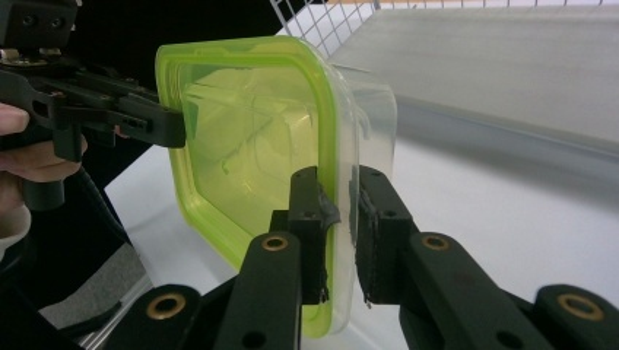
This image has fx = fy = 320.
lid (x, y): x=250, y=139
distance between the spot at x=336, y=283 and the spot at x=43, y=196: 26.1 cm
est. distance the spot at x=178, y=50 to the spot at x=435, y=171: 21.4 cm
